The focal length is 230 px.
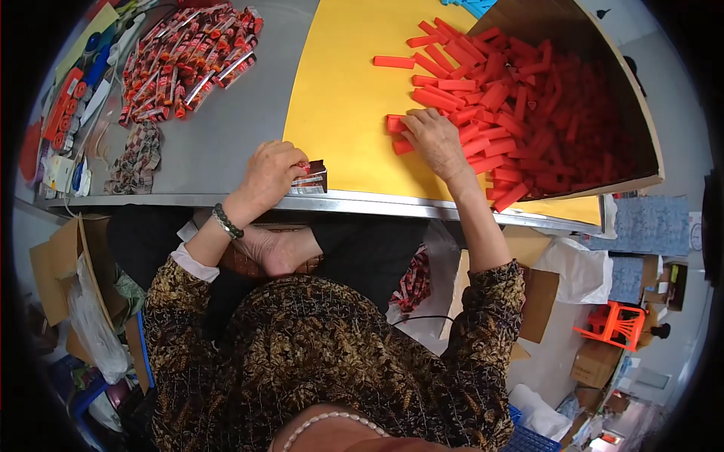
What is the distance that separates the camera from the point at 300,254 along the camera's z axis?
1.554ft

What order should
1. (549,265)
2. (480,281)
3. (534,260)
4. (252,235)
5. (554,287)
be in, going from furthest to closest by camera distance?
(534,260), (549,265), (554,287), (252,235), (480,281)

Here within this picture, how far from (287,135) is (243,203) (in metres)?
0.154

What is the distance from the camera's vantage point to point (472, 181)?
12.34 inches

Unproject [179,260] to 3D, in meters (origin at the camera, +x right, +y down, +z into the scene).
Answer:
(-0.232, 0.039, 0.217)

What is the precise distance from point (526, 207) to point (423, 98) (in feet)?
1.099

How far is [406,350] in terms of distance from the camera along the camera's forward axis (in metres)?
0.283

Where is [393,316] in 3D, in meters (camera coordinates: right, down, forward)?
(0.116, 0.386, 0.973)

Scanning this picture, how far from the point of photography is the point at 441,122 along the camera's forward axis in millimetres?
311

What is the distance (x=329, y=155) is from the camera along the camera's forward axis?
366 mm

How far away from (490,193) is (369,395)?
0.402 metres

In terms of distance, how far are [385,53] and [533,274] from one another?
97.7 centimetres

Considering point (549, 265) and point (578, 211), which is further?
point (549, 265)

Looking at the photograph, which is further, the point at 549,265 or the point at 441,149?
the point at 549,265

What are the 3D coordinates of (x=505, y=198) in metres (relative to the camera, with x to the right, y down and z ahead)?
(0.275, -0.062, 0.403)

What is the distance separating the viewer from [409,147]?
377 mm

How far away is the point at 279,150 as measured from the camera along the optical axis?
0.271m

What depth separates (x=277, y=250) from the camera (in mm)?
451

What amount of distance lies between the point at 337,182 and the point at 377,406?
1.048 feet

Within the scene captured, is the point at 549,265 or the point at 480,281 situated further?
the point at 549,265

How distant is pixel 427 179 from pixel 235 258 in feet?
1.478

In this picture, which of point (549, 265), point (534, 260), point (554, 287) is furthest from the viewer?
point (534, 260)

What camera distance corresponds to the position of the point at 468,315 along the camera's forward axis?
11.31 inches
